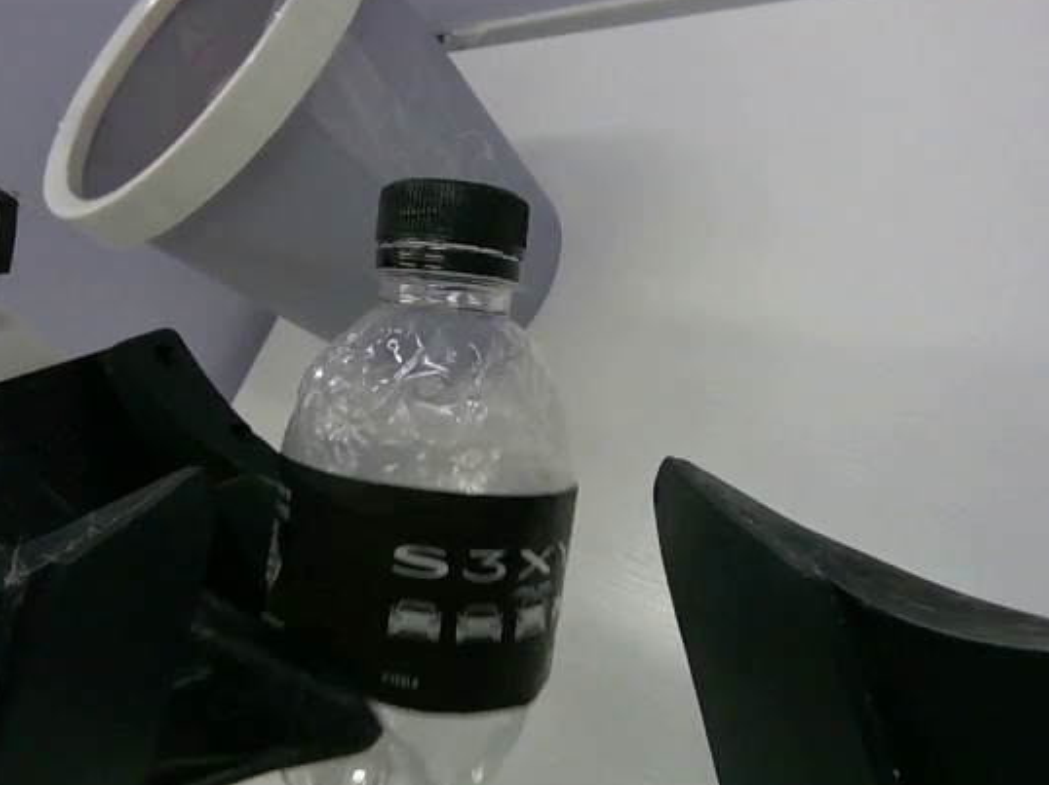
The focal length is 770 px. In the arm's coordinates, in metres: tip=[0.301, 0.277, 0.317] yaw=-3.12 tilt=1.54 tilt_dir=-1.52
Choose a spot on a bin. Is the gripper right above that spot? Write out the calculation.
Bin: pixel (418, 125)
Where the gripper would land: (433, 482)
Error right in the picture ≈ -0.091 m
Error up in the picture ≈ 0.312 m
Picture right, in the arm's axes = (cos(yaw), sin(yaw)) = (cos(-3.12), sin(-3.12)) = (-1.000, -0.022)
Picture up, in the arm's axes = (-sin(yaw), cos(yaw)) = (0.022, -1.000)
Move = error right × picture right + error up × picture up = -0.091 × (-1.000, -0.022) + 0.312 × (0.022, -1.000) = (0.098, -0.310) m
Goal = tip + move = (0.301, 0.277) + (0.098, -0.310) = (0.399, -0.033) m
Length of the move = √(0.098² + (-0.310)²) = 0.325 m
Lined up (within 0.02 m)? 0.325 ≥ 0.02, so no
